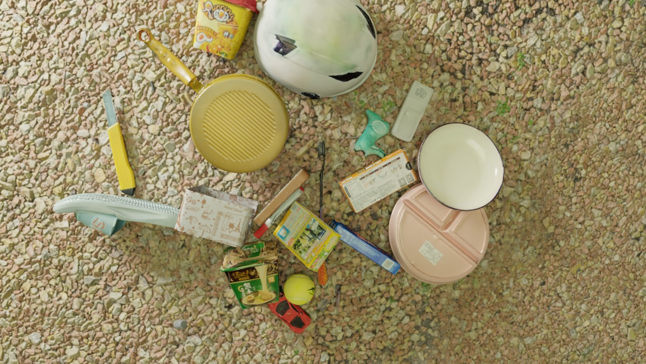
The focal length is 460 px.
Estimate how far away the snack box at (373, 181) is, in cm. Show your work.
Opposite edges: (346, 198), (410, 163)
True span ≈ 15.5 cm
Span in pixels = √((410 − 346)² + (198 − 163)²) = 73 px
Depth = focal length × true span ÷ span in pixels = 460 × 15.5 ÷ 73 = 97.7 cm
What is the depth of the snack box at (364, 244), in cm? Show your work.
Opposite edges: (329, 223), (399, 269)
True span ≈ 17.4 cm
Span in pixels = √((399 − 329)² + (269 − 223)²) = 84 px
Depth = focal length × true span ÷ span in pixels = 460 × 17.4 ÷ 84 = 95.3 cm
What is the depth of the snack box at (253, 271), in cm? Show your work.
Opposite edges: (248, 243), (248, 308)
True span ≈ 13.5 cm
Span in pixels = 308 − 243 = 65 px
Depth = focal length × true span ÷ span in pixels = 460 × 13.5 ÷ 65 = 95.5 cm
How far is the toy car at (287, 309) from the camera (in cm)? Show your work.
Opposite edges: (270, 303), (302, 332)
True span ≈ 9.3 cm
Span in pixels = √((302 − 270)² + (332 − 303)²) = 43 px
Depth = focal length × true span ÷ span in pixels = 460 × 9.3 ÷ 43 = 99.5 cm
